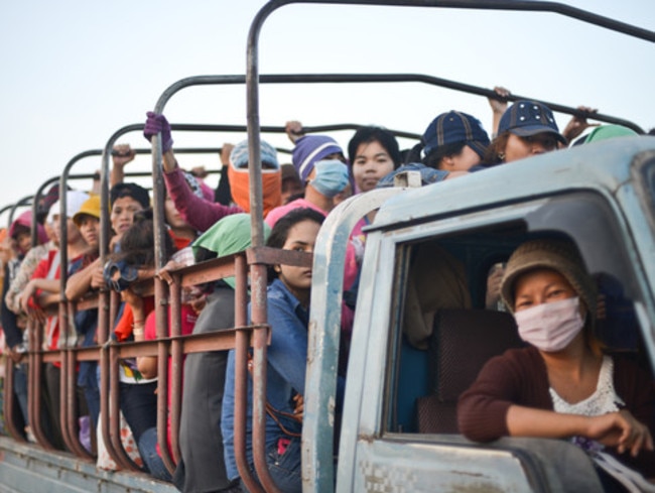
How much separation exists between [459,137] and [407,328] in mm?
1648

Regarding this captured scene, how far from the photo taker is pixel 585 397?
7.38ft

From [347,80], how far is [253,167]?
105 cm

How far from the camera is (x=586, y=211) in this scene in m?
2.03

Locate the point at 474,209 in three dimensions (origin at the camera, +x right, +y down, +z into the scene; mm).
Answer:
(339, -86, 2326)

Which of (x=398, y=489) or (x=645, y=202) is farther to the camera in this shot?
(x=398, y=489)

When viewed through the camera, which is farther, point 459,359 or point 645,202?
point 459,359

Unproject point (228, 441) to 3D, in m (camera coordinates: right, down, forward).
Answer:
(-0.32, 0.63, 3.27)

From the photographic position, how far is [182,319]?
4.24m

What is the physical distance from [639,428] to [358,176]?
129 inches

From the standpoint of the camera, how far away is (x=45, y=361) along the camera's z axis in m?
5.82

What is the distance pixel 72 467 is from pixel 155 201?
1.66 m

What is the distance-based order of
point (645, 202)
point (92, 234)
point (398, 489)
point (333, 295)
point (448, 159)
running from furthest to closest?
point (92, 234) > point (448, 159) > point (333, 295) > point (398, 489) > point (645, 202)

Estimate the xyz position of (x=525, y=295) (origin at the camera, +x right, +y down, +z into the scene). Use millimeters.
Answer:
(438, 109, 2225)

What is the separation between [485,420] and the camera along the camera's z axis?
2.21 metres

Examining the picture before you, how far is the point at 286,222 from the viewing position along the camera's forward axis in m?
3.39

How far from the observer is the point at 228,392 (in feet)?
10.8

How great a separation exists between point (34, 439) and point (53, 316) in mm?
877

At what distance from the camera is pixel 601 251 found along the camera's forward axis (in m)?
1.97

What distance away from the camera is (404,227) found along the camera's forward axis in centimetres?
258

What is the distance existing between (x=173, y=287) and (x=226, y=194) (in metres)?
2.63

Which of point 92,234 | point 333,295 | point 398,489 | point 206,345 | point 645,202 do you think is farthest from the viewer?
point 92,234

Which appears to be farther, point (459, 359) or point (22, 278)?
point (22, 278)
